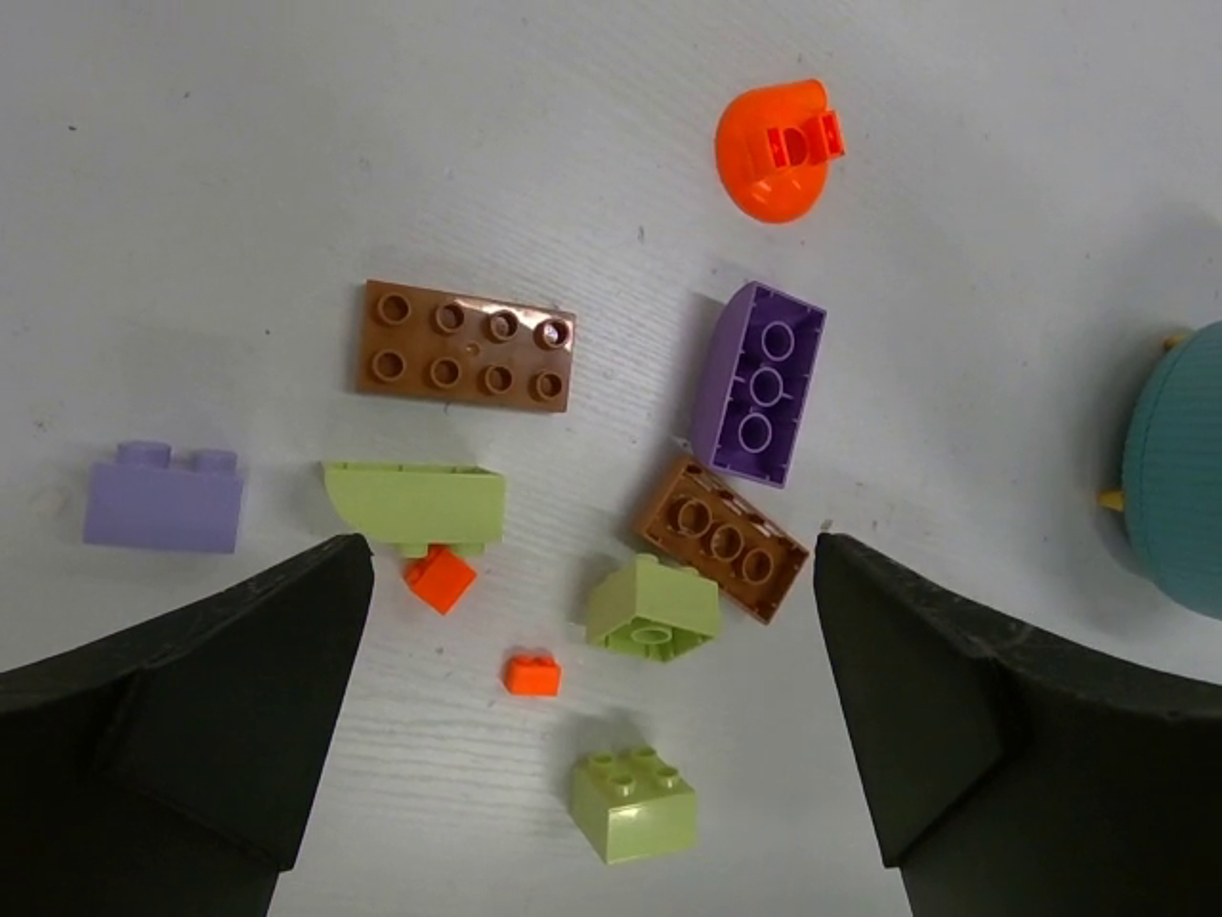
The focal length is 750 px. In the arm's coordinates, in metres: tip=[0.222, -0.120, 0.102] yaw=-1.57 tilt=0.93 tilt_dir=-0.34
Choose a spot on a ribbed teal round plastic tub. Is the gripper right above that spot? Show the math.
Ribbed teal round plastic tub: at (1173, 447)
Where the gripper would land: (501, 520)
Gap right in the image ≈ 0.294 m
Gap up in the image ≈ 0.019 m
Image right, in the arm's axes = (cos(yaw), sin(yaw)) = (cos(-1.57), sin(-1.57)) = (0.001, -1.000)
Image up, in the arm's axes = (-sin(yaw), cos(yaw)) = (1.000, 0.001)
Move = gap right × image right + gap up × image up = 0.294 × (0.001, -1.000) + 0.019 × (1.000, 0.001) = (0.019, -0.294) m
Goal = tip + move = (0.222, -0.120) + (0.019, -0.294) = (0.241, -0.414) m
Length of the move = √(0.019² + (-0.294)²) = 0.295 m
Lined up (within 0.02 m)? 0.295 ≥ 0.02, so no
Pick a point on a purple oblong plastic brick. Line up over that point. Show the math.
Purple oblong plastic brick: at (770, 333)
Where the gripper would land: (501, 520)
Gap right in the image ≈ 0.099 m
Gap up in the image ≈ 0.059 m
Image right, in the arm's axes = (cos(yaw), sin(yaw)) = (cos(-1.57), sin(-1.57)) = (0.001, -1.000)
Image up, in the arm's axes = (-sin(yaw), cos(yaw)) = (1.000, 0.001)
Move = gap right × image right + gap up × image up = 0.099 × (0.001, -1.000) + 0.059 × (1.000, 0.001) = (0.059, -0.099) m
Goal = tip + move = (0.222, -0.120) + (0.059, -0.099) = (0.281, -0.219) m
Length of the move = √(0.059² + (-0.099)²) = 0.115 m
Lined up already (within 0.02 m)? 0.115 ≥ 0.02, so no
